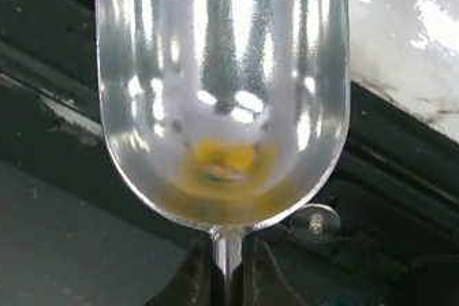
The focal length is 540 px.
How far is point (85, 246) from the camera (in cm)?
37.1
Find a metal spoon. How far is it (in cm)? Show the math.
Position in the image: (223, 77)
Opposite edges: (100, 80), (347, 75)
Apparent size = √((347 − 100)² + (80 − 75)²) = 247 px
Real size ≈ 6.0 cm
Distance from the camera = focal length × real size ÷ apparent size = 540 × 6.0 ÷ 247 = 13.1 cm
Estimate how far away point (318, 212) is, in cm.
31.8
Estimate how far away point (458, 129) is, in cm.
27.6
